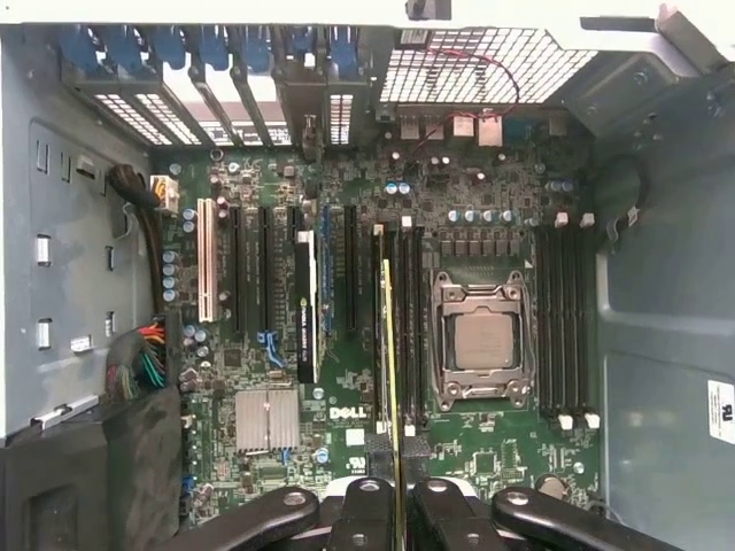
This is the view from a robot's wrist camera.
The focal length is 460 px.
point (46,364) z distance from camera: 20.6 cm.
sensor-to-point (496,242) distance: 33.5 cm.
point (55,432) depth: 19.5 cm.
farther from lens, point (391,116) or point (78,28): Point (391,116).
